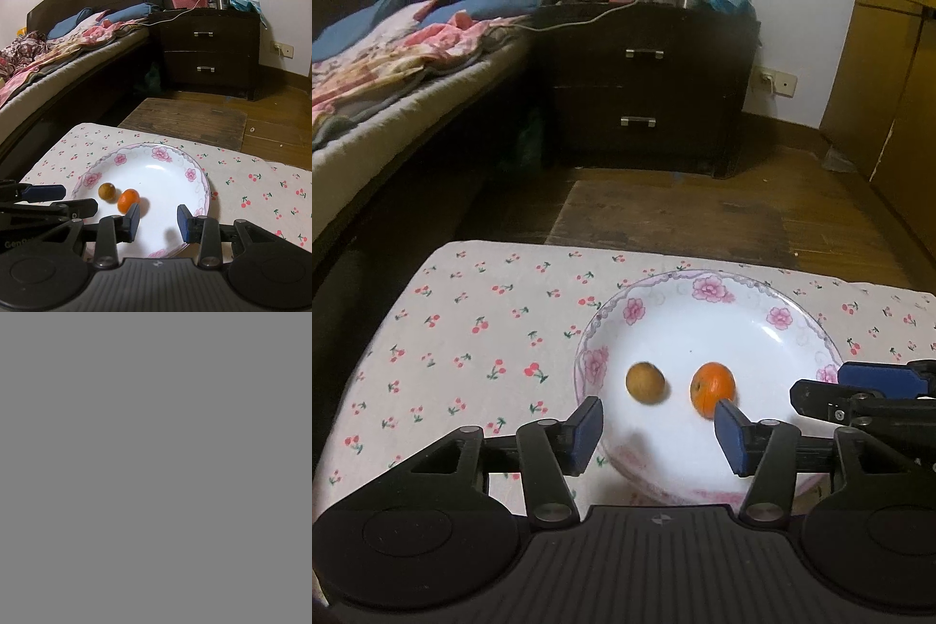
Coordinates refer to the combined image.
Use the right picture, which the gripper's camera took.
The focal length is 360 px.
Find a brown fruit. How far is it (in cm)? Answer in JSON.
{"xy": [646, 383], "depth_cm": 22.8}
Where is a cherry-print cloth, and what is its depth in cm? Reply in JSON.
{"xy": [469, 336], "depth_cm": 26.0}
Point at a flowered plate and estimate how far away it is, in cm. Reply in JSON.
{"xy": [709, 308], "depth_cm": 28.9}
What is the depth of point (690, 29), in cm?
66.8
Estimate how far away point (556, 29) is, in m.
0.642
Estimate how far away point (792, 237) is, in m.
0.873
